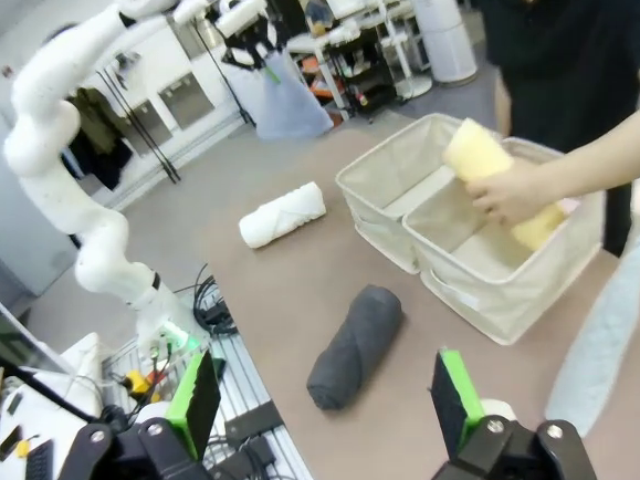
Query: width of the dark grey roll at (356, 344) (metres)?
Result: 0.081m
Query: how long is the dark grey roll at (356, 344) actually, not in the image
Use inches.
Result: 8.3in
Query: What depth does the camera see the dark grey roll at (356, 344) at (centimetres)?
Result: 57.8cm
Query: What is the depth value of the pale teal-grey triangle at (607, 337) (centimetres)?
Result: 37.1cm
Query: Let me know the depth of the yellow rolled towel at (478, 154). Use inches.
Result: 21.4in
